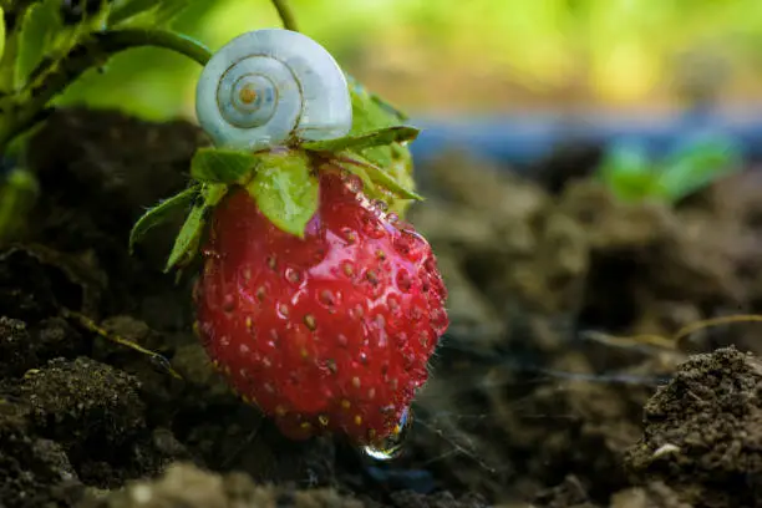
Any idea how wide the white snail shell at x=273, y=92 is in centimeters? ~1.6 cm
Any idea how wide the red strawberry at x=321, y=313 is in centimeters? ~2.8 cm
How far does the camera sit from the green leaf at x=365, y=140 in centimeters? ~14.2 cm
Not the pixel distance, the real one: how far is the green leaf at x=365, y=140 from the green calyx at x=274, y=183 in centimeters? ~1.0 cm
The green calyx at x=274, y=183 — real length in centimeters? ~3.0 cm
